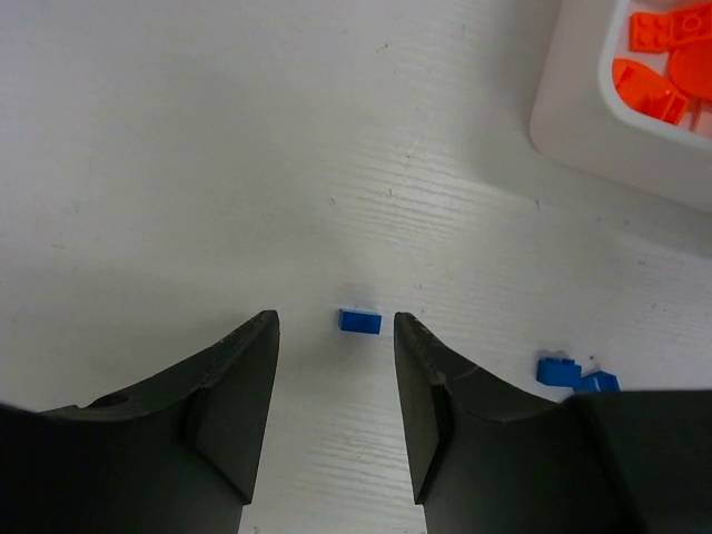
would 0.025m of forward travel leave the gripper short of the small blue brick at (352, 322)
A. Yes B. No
B. No
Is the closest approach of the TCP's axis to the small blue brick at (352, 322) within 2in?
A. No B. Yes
B. Yes
